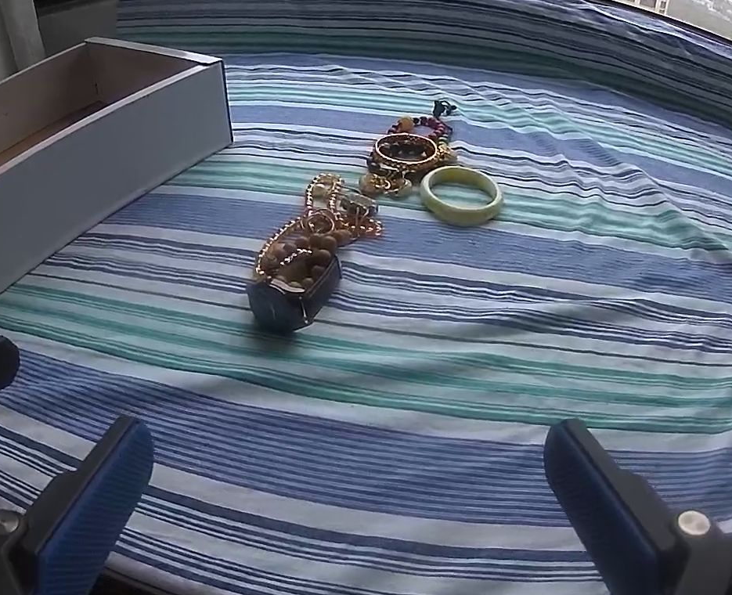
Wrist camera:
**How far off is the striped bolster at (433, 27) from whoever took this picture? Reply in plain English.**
From the lens, the striped bolster at (433, 27) is about 26.3 inches away.

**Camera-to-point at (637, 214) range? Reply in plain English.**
Along the camera's viewing axis, the point at (637, 214) is 17.0 inches out.

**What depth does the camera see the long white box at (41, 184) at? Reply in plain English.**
The camera depth at the long white box at (41, 184) is 12.9 inches.

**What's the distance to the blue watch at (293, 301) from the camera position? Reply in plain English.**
From the lens, the blue watch at (293, 301) is about 11.9 inches away.

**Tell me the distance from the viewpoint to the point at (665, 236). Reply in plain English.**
The depth of the point at (665, 236) is 16.0 inches.

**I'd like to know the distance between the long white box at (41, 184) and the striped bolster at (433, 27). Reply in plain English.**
In the real scene, the long white box at (41, 184) and the striped bolster at (433, 27) are separated by 23.9 inches, point to point.

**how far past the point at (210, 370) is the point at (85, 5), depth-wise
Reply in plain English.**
How much farther the point at (85, 5) is than the point at (210, 370) from the camera: 16.1 inches.

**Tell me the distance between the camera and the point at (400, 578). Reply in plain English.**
Along the camera's viewing axis, the point at (400, 578) is 8.4 inches out.

